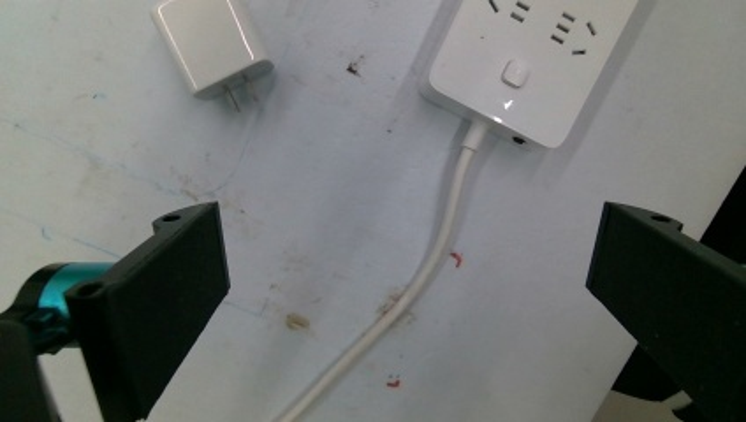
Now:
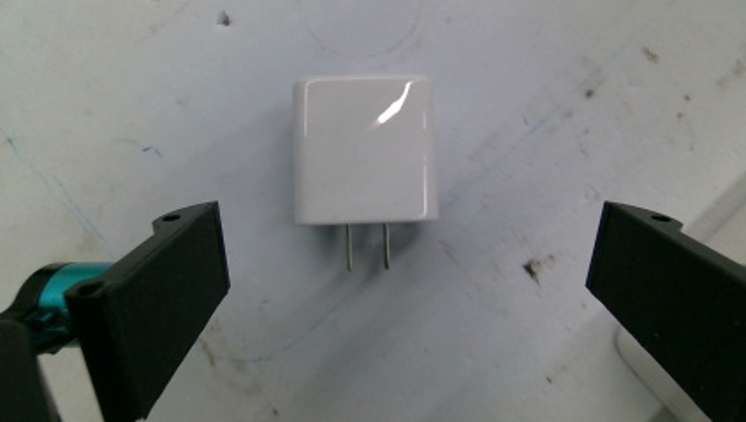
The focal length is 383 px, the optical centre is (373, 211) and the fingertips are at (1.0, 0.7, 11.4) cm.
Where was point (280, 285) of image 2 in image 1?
[210, 141]
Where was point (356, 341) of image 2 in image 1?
[268, 154]
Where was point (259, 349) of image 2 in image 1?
[217, 181]
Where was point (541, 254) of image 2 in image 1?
[355, 57]
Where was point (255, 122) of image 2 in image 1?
[148, 50]
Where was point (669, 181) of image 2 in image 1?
out of view
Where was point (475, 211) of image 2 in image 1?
[304, 48]
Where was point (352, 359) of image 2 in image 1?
[271, 165]
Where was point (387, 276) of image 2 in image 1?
[269, 110]
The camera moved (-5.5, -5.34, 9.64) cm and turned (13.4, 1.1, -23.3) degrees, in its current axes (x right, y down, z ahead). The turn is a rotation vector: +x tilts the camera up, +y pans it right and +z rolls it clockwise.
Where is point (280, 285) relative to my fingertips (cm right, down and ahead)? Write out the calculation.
Match in image 1: (210, 141)
Lens distortion: small
Corrected for the turn = (210, 141) rotated by (-13.4, -1.1, 23.3) degrees = (229, 170)
Shift in y = 170 − 285 = -115 px
Pixels from centre = 170 − 211 = -41 px
Depth = (focal length × move down − pixels from centre × move ahead) / shift = (383 × (-5.34) − (-41) × 9.64) / (-115) = (-2045.22 − (-395.24)) / (-115) = -1649.98 / (-115) = 14.3 cm
Right of the camera = (x − centre x) × depth / focal length = (280 − 373) × 14.3 / 383 = -3.5 cm
Down from the camera = (y − centre y) × depth / focal length = (285 − 211) × 14.3 / 383 = 2.8 cm
From the fingertips = (right, down, depth) − fingertips = (-3.5, 2.8, 14.3) − (1.0, 0.7, 11.4) = (-4.5, 2.1, 2.9) cm
Between the fingers? no
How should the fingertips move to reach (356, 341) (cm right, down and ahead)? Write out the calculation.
Match in image 1: (268, 154)
Lens distortion: small
Corrected for the turn = (268, 154) rotated by (-13.4, -1.1, 23.3) degrees = (275, 204)
Shift in y = 204 − 341 = -137 px
Pixels from centre = 204 − 211 = -7 px
Depth = (focal length × move down − pixels from centre × move ahead) / shift = (383 × (-5.34) − (-7) × 9.64) / (-137) = (-2045.22 − (-67.48)) / (-137) = -1977.74 / (-137) = 14.4 cm
Right of the camera = (x − centre x) × depth / focal length = (356 − 373) × 14.4 / 383 = -0.6 cm
Down from the camera = (y − centre y) × depth / focal length = (341 − 211) × 14.4 / 383 = 4.9 cm
From the fingertips = (right, down, depth) − fingertips = (-0.6, 4.9, 14.4) − (1.0, 0.7, 11.4) = (-1.6, 4.2, 3.0) cm
Between the fingers? no
